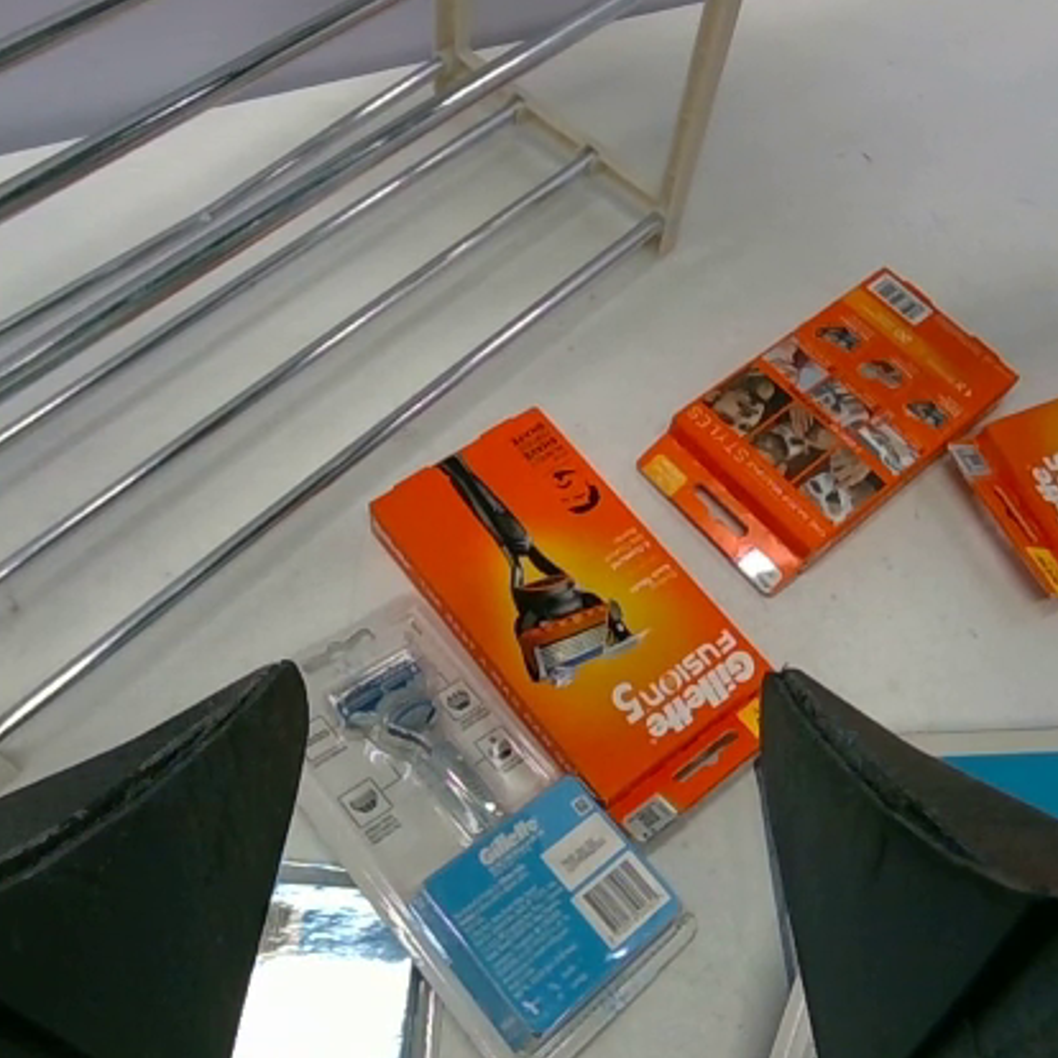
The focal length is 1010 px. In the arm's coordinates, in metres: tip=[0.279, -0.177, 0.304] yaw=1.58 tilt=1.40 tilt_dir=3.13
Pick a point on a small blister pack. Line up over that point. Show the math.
Small blister pack: at (527, 908)
Where the gripper would land: (480, 946)
Offset right in the picture ~ 0.017 m
Offset up in the picture ~ 0.015 m
Picture right, in the arm's axes = (cos(yaw), sin(yaw)) = (cos(1.58), sin(1.58)) = (-0.009, 1.000)
Picture up, in the arm's axes = (-sin(yaw), cos(yaw)) = (-1.000, -0.009)
Move = offset right * picture right + offset up * picture up = 0.017 * (-0.009, 1.000) + 0.015 * (-1.000, -0.009) = (-0.015, 0.017) m
Target = tip + move = (0.279, -0.177) + (-0.015, 0.017) = (0.264, -0.160) m
Length of the move = sqrt((-0.015)**2 + 0.017**2) = 0.023 m
Lined up already (within 0.02 m)? 0.023 >= 0.02, so no
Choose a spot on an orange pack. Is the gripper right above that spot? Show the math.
Orange pack: at (578, 614)
Where the gripper would land: (480, 946)
Offset right in the picture ~ 0.036 m
Offset up in the picture ~ 0.144 m
Picture right, in the arm's axes = (cos(yaw), sin(yaw)) = (cos(1.58), sin(1.58)) = (-0.009, 1.000)
Picture up, in the arm's axes = (-sin(yaw), cos(yaw)) = (-1.000, -0.009)
Move = offset right * picture right + offset up * picture up = 0.036 * (-0.009, 1.000) + 0.144 * (-1.000, -0.009) = (-0.144, 0.035) m
Target = tip + move = (0.279, -0.177) + (-0.144, 0.035) = (0.135, -0.142) m
Length of the move = sqrt((-0.144)**2 + 0.035**2) = 0.148 m
Lined up (within 0.02 m)? 0.148 >= 0.02, so no
